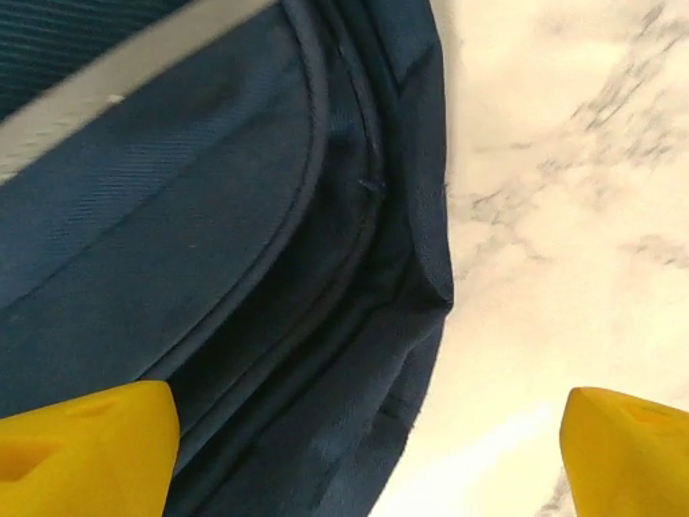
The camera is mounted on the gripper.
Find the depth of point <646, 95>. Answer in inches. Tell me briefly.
Point <646, 95> appears at a camera distance of 8.7in.
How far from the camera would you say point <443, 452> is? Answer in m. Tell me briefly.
The distance from the camera to point <443, 452> is 0.194m.
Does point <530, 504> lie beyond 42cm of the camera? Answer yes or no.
No.
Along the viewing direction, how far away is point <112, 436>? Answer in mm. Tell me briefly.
Point <112, 436> appears at a camera distance of 76mm.
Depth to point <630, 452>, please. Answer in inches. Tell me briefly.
Point <630, 452> is at a depth of 2.8in.
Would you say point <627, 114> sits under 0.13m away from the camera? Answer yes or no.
No.
